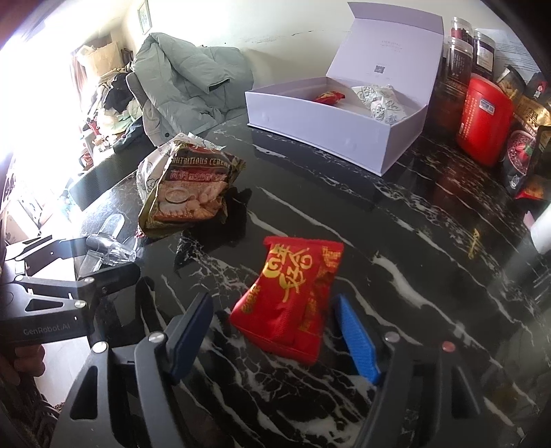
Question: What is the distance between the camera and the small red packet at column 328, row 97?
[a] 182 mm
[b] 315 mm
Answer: b

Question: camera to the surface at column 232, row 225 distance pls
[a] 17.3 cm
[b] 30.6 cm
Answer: a

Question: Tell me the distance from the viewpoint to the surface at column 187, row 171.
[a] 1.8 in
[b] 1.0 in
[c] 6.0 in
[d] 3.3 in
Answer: c

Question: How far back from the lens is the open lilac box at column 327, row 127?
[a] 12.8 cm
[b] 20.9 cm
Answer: b

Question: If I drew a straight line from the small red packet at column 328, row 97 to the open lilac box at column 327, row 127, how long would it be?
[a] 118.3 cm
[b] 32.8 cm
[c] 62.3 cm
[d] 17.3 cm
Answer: d

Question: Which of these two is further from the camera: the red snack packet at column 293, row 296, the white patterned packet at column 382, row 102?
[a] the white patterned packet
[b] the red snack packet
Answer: a

